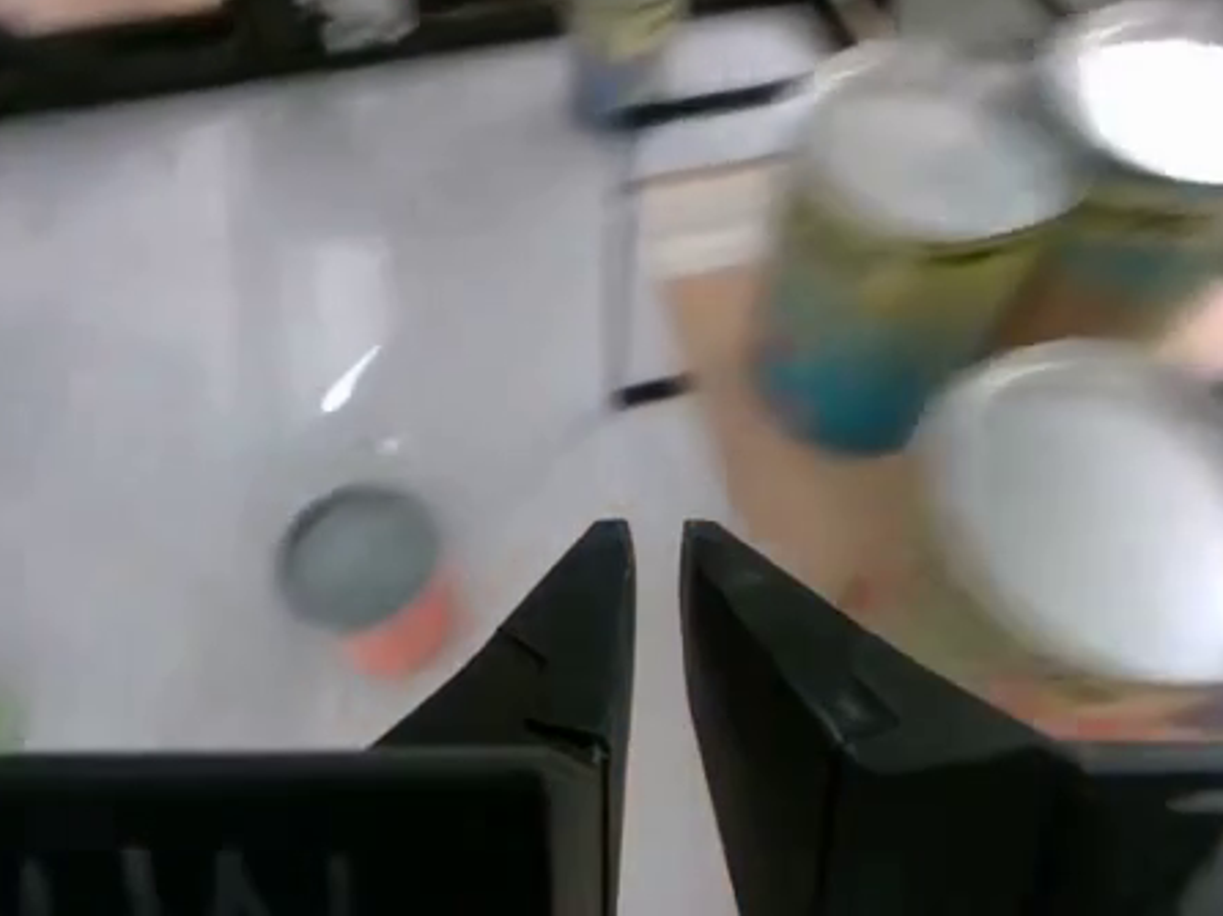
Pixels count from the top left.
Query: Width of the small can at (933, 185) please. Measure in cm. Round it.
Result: I'd estimate 6 cm.
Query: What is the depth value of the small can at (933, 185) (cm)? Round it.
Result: It's roughly 20 cm from the lens.
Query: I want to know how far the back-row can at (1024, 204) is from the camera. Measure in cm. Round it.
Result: 20 cm, roughly.
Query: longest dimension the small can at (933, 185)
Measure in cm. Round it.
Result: That's around 11 cm.
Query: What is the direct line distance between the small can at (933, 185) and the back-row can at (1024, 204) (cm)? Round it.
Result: Somewhere around 2 cm.
